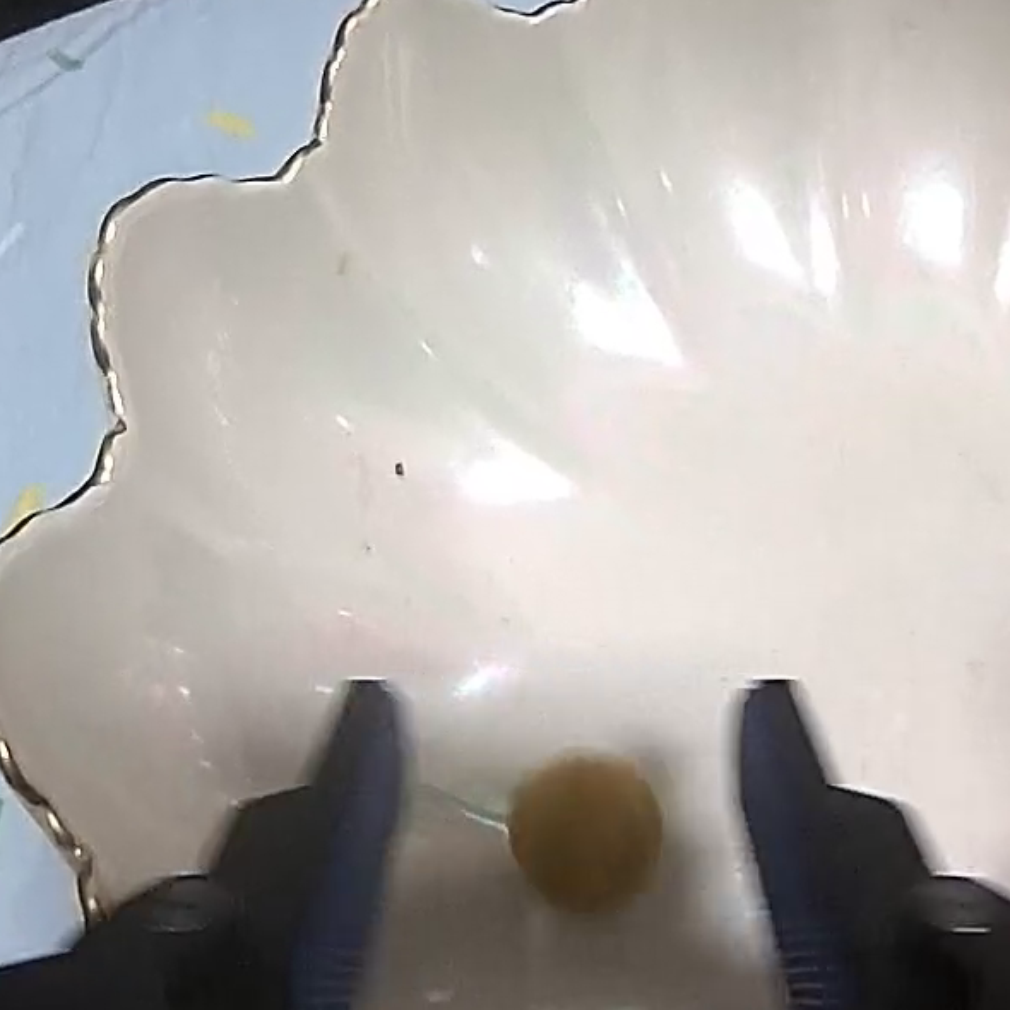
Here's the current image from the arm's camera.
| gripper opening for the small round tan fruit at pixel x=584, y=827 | 24 mm |
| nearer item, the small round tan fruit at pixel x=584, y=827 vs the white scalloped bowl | the small round tan fruit |
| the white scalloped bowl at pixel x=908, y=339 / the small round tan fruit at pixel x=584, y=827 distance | 118 mm |
